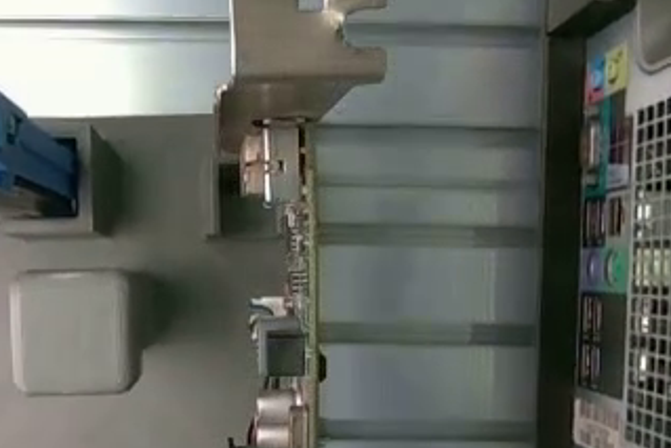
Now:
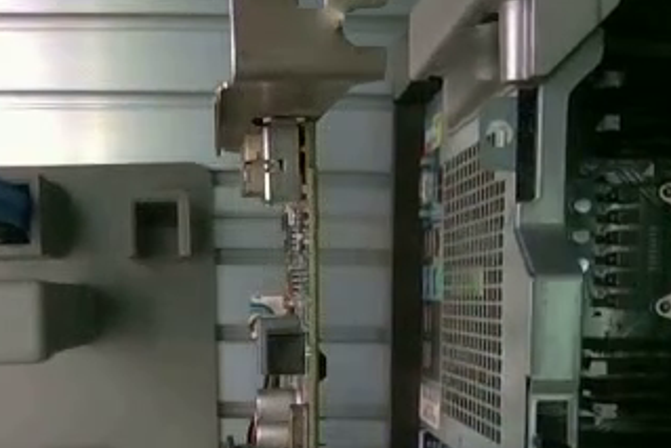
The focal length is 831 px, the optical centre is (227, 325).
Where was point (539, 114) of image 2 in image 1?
out of view
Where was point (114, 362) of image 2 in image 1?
[180, 371]
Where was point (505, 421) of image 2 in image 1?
out of view
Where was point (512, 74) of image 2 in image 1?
out of view
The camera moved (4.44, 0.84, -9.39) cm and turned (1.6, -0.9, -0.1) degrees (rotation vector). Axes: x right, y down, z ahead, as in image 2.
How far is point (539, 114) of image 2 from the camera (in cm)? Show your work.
In image 1: out of view, so can't triangulate
Estimated depth ≈ 27.2 cm
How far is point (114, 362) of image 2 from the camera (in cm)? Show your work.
In image 1: (180, 371)
Lens distortion: small
With the camera's turn undone = (180, 371) rotated by (-1.6, 0.9, 0.1) degrees = (193, 394)
Disparity in x = 193 - 114 = 79 px
Pixels from centre = 193 - 227 = -34 px
Depth = (focal length · move right - pixels from centre · move ahead) / disparity = (831 · 4.44 - (-34) · (-9.39)) / 79 = (3689.64 - 319.26) / 79 = 3370.38 / 79 = 42.7 cm
